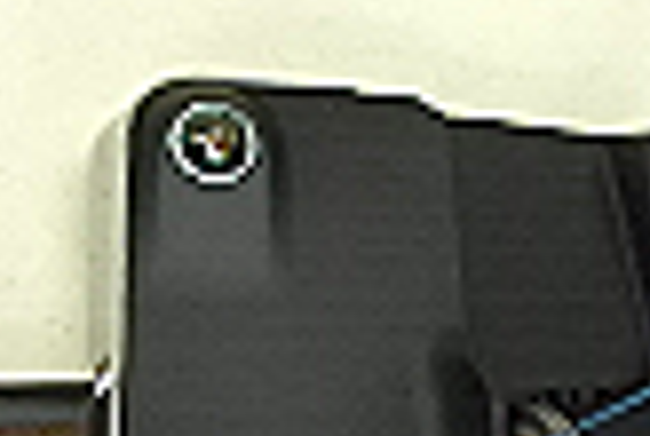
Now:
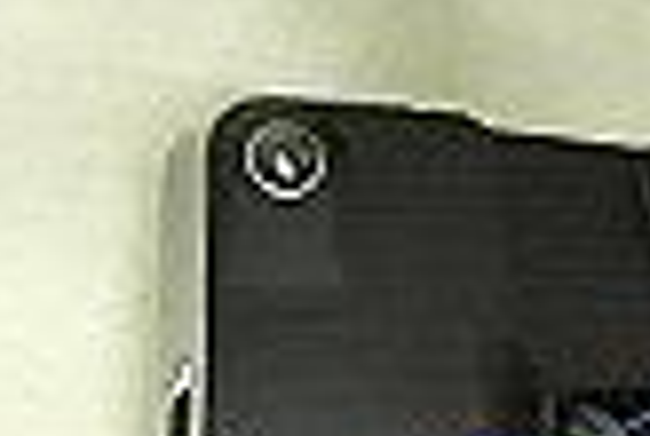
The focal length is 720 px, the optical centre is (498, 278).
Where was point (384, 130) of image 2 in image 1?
[323, 113]
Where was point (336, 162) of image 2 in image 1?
[272, 147]
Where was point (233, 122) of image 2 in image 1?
[156, 105]
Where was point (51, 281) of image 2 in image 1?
out of view
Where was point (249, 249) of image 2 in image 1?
[173, 240]
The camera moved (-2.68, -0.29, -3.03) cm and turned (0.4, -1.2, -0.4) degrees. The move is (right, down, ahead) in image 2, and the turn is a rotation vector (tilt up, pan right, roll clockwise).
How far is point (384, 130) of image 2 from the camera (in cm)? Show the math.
Same point in image 1: (323, 113)
Lens distortion: small
With the camera's turn undone = (323, 113) rotated by (-0.4, 1.2, 0.4) degrees = (340, 118)
Shift in x = 340 - 384 = -44 px
Pixels from centre = 340 - 498 = -158 px
Depth = (focal length * move right - pixels from centre * move ahead) / shift = (720 * (-2.68) - (-158) * (-3.03)) / (-44) = (-1929.6 - 478.74) / (-44) = -2408.34 / (-44) = 54.7 cm
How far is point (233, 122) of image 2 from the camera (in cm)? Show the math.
Same point in image 1: (156, 105)
Lens distortion: small
With the camera's turn undone = (156, 105) rotated by (-0.4, 1.2, 0.4) degrees = (176, 110)
Shift in x = 176 - 233 = -57 px
Pixels from centre = 176 - 498 = -322 px
Depth = (focal length * move right - pixels from centre * move ahead) / shift = (720 * (-2.68) - (-322) * (-3.03)) / (-57) = (-1929.6 - 975.66) / (-57) = -2905.26 / (-57) = 51.0 cm
